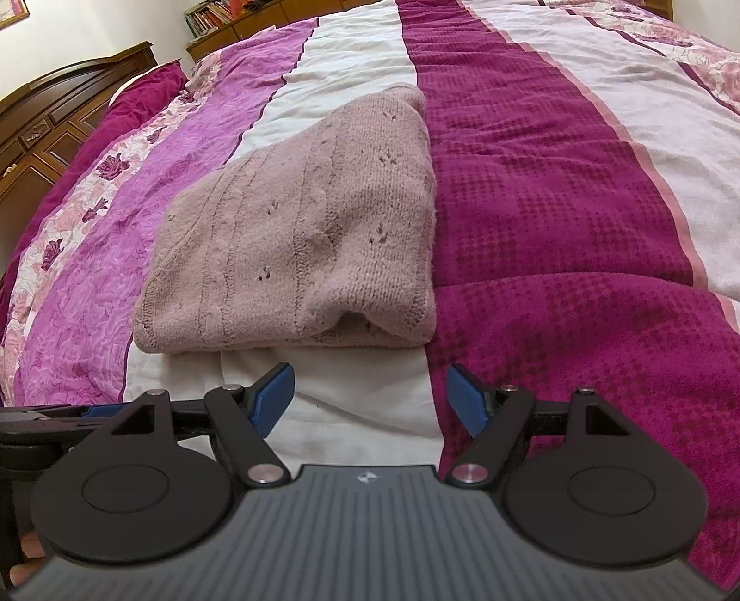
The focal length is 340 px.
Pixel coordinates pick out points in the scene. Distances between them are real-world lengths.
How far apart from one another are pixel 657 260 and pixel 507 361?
11.3 cm

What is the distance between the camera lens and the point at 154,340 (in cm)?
20.7

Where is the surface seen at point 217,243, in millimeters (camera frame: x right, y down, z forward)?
(-105, -31, 224)

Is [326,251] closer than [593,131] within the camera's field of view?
Yes

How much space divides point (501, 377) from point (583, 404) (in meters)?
0.084

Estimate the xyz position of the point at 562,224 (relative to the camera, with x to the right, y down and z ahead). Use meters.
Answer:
(0.118, -0.039, 0.184)

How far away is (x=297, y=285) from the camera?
0.605ft

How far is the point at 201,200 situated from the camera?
253 millimetres

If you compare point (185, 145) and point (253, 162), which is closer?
point (253, 162)

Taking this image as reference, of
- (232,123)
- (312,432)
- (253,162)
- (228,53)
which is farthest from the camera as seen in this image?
(228,53)

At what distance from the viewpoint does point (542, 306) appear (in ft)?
0.525

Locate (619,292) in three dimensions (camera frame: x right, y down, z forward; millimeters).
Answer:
(125, 2, 140)

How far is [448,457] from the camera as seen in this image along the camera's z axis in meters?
0.154

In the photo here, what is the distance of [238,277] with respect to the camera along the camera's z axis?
7.98 inches

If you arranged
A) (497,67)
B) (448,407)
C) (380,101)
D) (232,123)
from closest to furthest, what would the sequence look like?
(448,407)
(380,101)
(497,67)
(232,123)

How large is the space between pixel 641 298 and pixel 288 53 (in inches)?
40.36

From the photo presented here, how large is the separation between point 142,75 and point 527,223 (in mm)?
1655

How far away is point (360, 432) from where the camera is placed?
18.1 cm

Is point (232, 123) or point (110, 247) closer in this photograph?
point (110, 247)

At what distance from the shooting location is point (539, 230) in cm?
18.9

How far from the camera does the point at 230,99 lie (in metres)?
0.780

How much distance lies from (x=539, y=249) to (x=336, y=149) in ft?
0.441

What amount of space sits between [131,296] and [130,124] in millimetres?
1016
